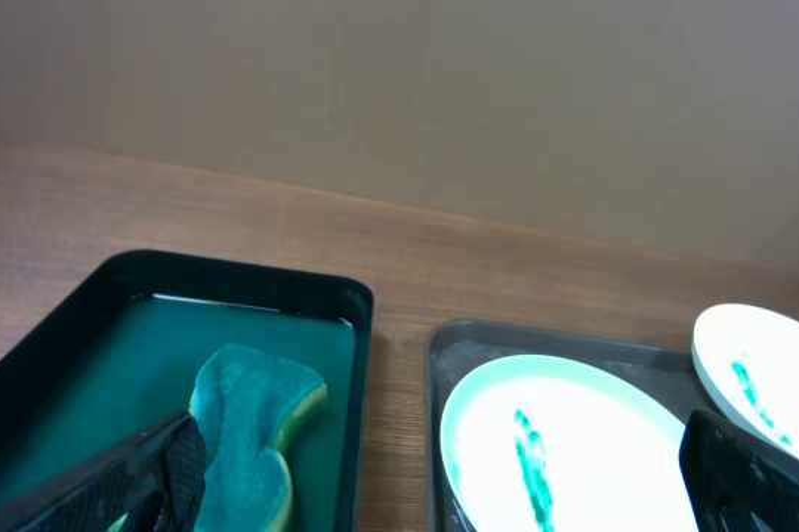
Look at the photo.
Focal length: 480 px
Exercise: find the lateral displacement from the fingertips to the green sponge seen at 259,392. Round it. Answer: left 10 centimeters
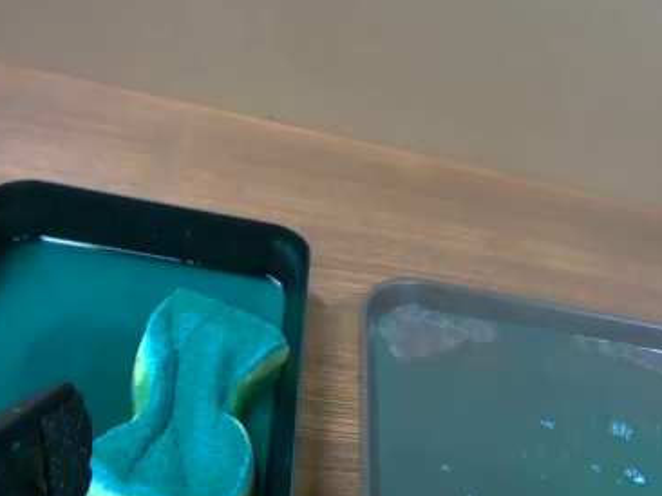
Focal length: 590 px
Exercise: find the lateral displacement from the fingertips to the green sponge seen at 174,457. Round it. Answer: left 8 centimeters
